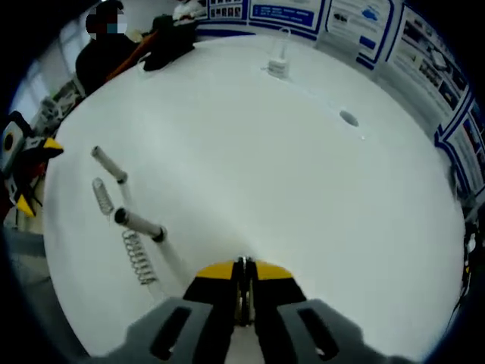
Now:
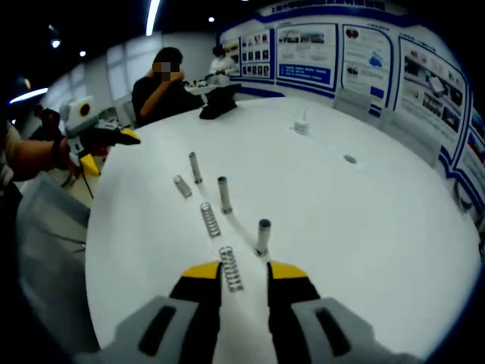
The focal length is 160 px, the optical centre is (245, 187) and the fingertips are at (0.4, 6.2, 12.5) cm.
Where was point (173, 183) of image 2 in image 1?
[93, 190]
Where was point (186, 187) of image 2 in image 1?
[106, 199]
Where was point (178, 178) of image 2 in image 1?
[98, 183]
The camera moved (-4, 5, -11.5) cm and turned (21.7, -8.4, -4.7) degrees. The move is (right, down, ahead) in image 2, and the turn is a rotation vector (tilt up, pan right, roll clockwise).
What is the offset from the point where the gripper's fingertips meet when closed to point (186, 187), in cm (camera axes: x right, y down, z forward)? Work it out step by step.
Same point in image 1: (106, 199)
Lens distortion: large, but it has little effect on this depth
Corrected for the turn = (106, 199) rotated by (-21.7, 8.4, 4.7) degrees = (130, 249)
Disparity in y = 249 - 187 = 62 px
Pixels from centre = 249 - 187 = 62 px
Depth = (focal length * move down - pixels from centre * move ahead) / disparity = (160 * 5 - 62 * (-11.5)) / 62 = (800 - (-713)) / 62 = 1513 / 62 = 24.4 cm
Right of the camera: about -9.5 cm
Down from the camera: about 0.0 cm
Offset = (right, down, depth) - fingertips = (-9.5, 0.0, 24.4) - (0.4, 6.2, 12.5) = (-9.9, -6.2, 11.9) cm
Between the fingers? no
